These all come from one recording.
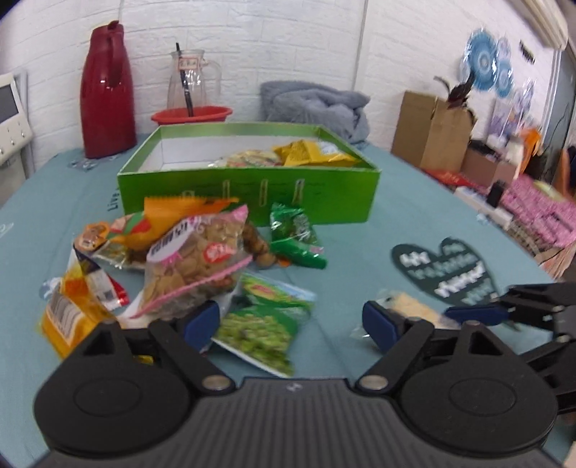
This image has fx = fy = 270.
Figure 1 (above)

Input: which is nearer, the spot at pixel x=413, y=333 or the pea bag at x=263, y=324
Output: spot at pixel x=413, y=333
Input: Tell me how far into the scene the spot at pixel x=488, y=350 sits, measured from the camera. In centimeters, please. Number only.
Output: 6.7
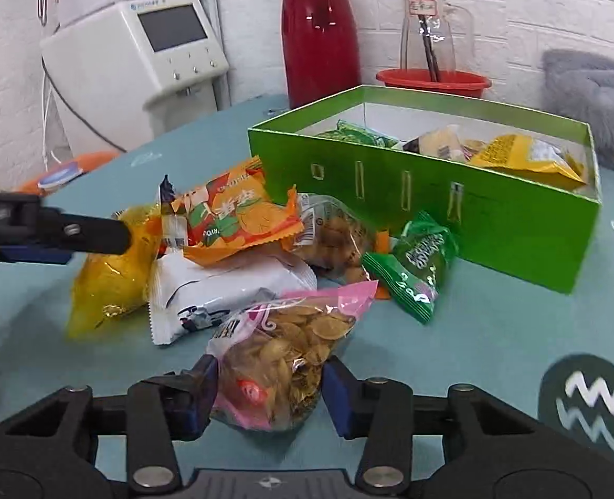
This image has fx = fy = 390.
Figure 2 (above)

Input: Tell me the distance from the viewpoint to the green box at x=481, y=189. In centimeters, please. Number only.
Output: 22.6
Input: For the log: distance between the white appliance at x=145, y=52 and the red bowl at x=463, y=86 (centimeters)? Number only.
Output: 56.9
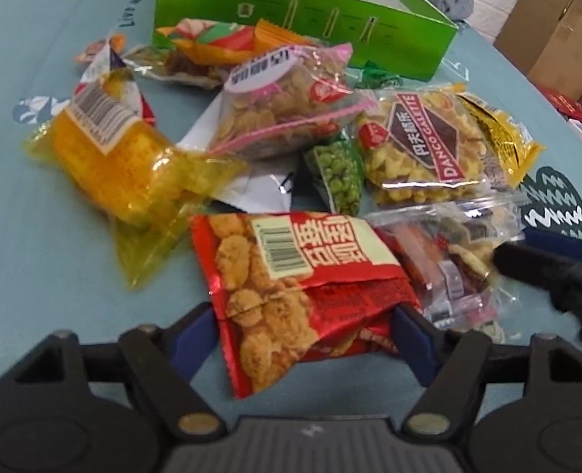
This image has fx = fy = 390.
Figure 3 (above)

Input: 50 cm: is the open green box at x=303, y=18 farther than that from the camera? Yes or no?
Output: No
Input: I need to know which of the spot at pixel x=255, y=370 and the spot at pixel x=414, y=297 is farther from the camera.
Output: spot at pixel x=414, y=297
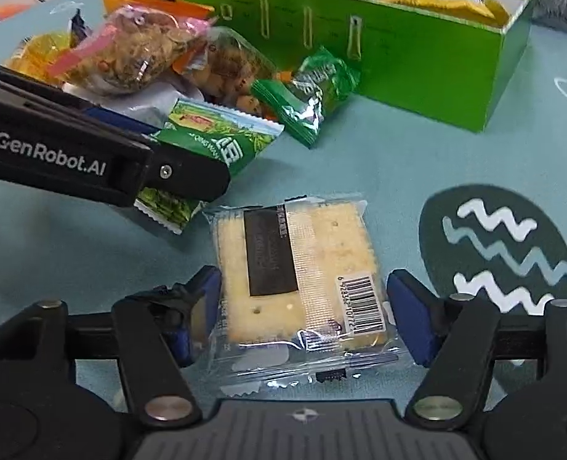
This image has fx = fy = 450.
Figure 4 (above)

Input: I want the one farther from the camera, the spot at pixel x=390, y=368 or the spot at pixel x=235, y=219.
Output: spot at pixel x=235, y=219
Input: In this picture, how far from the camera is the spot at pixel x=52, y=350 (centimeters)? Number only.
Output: 7.0
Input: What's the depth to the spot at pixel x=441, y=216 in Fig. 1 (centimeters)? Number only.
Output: 37.5
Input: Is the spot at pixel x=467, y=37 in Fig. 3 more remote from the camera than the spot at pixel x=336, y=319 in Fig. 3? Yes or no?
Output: Yes
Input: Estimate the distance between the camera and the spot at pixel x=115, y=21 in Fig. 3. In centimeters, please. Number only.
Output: 30.6
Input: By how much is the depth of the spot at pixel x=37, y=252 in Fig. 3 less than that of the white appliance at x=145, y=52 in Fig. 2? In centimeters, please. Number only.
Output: 48.1
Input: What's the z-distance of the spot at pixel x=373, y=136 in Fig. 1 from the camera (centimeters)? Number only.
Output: 84.9
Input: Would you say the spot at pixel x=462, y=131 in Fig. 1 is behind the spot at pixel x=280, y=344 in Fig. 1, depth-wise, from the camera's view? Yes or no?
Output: Yes
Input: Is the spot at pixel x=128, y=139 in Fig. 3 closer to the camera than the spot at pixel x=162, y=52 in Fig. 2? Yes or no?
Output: Yes
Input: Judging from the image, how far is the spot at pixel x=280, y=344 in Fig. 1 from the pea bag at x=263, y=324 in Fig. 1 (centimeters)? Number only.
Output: 1.6
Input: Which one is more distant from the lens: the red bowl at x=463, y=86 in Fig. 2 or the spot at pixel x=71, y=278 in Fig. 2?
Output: red bowl at x=463, y=86 in Fig. 2
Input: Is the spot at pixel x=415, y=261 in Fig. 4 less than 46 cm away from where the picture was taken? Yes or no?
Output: Yes
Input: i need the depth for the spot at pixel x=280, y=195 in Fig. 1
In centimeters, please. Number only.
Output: 27.0
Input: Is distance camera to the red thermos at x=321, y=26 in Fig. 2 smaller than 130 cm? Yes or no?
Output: Yes
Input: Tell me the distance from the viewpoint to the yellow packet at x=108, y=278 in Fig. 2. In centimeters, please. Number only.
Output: 21.6
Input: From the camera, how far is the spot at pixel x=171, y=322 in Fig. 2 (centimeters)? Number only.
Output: 21.5
